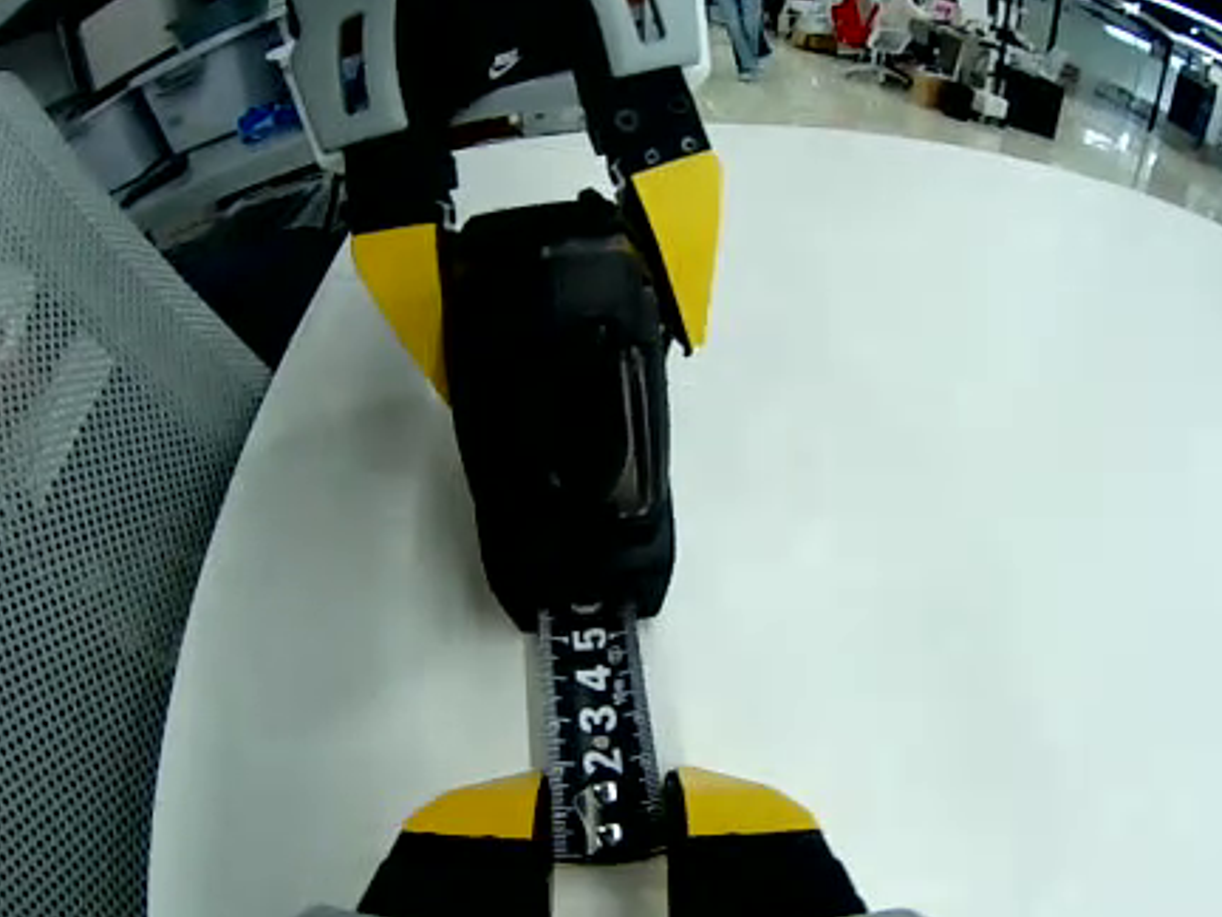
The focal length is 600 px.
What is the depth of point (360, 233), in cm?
12.1
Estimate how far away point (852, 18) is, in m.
3.32
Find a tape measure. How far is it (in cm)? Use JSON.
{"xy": [601, 768], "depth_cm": 11.5}
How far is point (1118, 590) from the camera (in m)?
0.14
